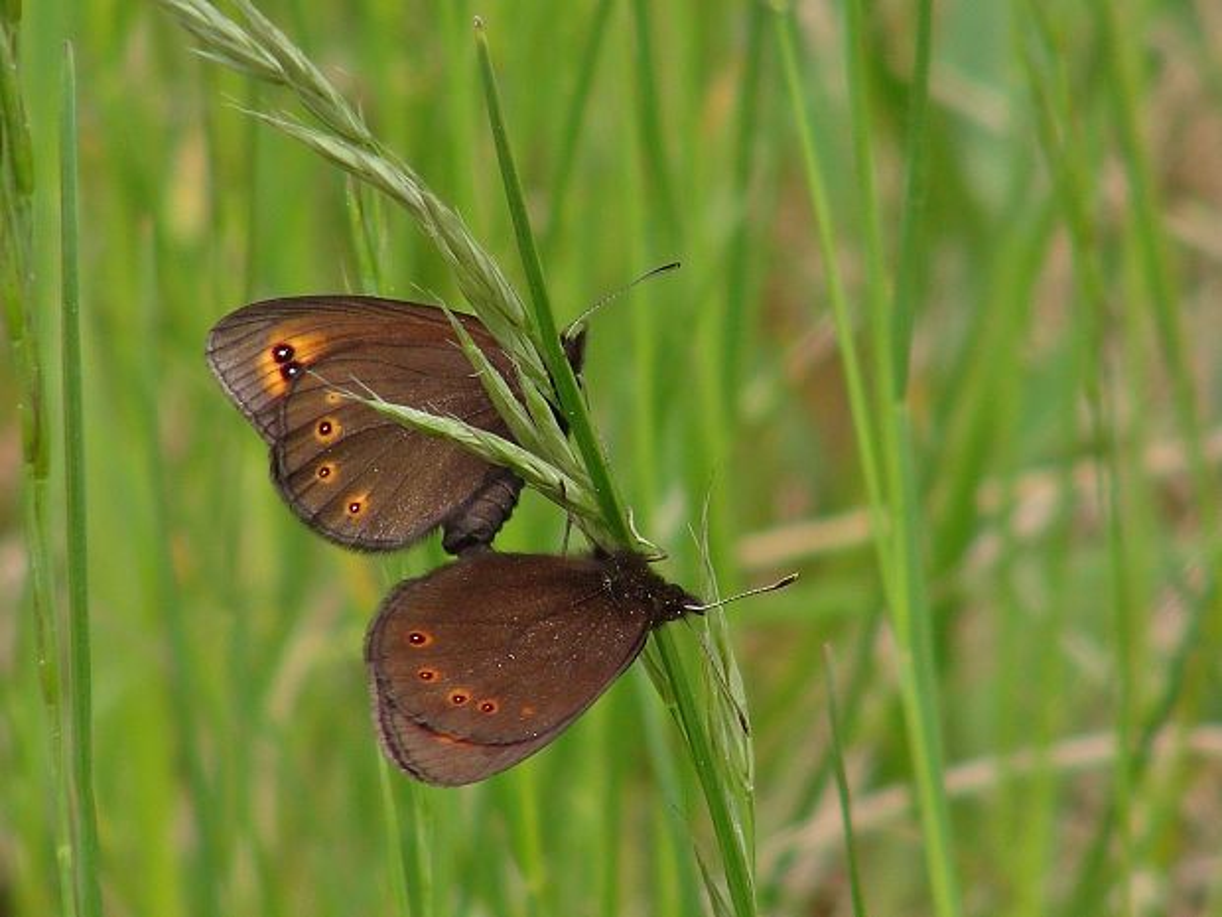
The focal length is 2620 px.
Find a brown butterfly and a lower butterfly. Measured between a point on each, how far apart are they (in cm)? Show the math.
Brown butterfly: pixel (349, 434), depth: about 19.5 cm
Lower butterfly: pixel (507, 653), depth: about 17.5 cm
Difference in the image plane: about 1.9 cm
Depth difference = 19.5 - 17.5 = 2.0 cm
Distance = sqrt(difference in the image plane^2 + depth difference^2) = sqrt(1.9^2 + 2.0^2) = 2.8 cm
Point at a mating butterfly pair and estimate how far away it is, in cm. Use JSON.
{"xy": [405, 486], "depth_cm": 19.2}
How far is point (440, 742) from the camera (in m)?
0.166
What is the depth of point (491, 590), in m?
0.177
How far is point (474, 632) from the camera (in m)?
0.175
